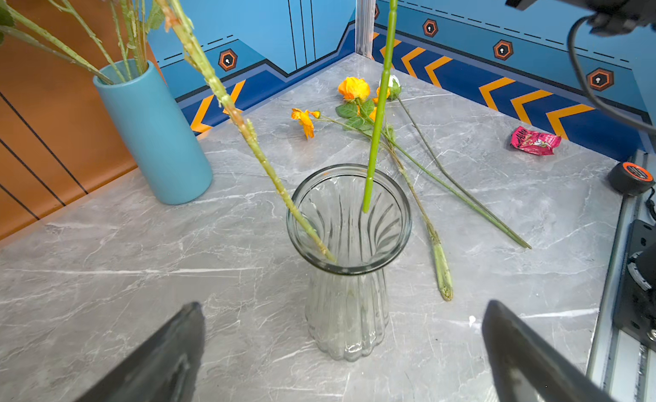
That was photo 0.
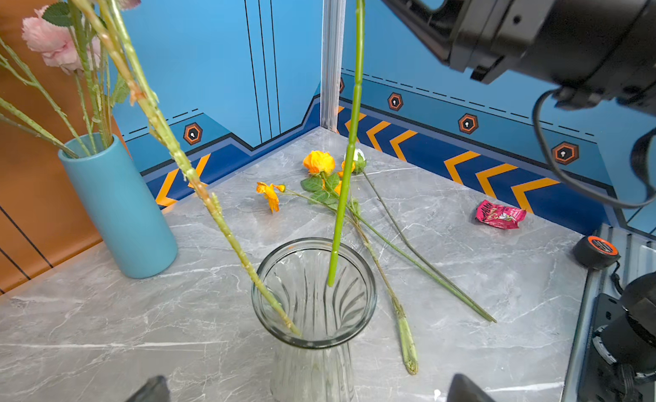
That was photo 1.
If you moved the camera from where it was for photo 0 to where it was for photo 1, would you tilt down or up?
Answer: up
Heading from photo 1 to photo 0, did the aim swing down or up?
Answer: down
